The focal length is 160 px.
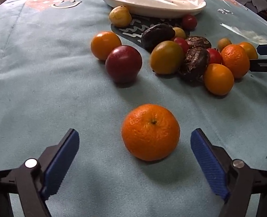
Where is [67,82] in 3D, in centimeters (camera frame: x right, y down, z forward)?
(-7.5, -2.8, 17.4)

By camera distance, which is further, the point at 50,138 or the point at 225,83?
the point at 225,83

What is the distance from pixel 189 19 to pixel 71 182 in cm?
29.9

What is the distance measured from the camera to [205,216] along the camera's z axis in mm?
98

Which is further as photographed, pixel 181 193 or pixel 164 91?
pixel 164 91

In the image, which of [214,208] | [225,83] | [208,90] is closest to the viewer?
[214,208]

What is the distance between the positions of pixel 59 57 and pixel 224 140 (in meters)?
0.221

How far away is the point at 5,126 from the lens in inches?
5.20

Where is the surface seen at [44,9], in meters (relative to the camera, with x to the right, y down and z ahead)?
(-0.210, -0.219, 0.287)

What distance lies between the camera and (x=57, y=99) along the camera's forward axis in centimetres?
15.9

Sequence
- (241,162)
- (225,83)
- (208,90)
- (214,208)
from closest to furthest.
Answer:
(241,162), (214,208), (225,83), (208,90)

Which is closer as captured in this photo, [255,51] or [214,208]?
[214,208]

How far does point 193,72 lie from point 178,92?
0.092 ft

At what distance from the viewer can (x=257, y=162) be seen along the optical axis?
121mm

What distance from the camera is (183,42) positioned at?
194 mm

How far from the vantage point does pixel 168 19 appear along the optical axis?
27.6 centimetres

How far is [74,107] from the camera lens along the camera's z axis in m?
0.155

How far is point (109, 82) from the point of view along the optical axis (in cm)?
17.8

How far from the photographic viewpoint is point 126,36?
0.239m

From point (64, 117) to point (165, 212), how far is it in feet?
0.396

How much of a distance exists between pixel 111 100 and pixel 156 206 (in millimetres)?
107

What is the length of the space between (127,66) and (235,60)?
0.134 meters

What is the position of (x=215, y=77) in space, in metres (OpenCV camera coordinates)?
(0.087, -0.031, 0.156)
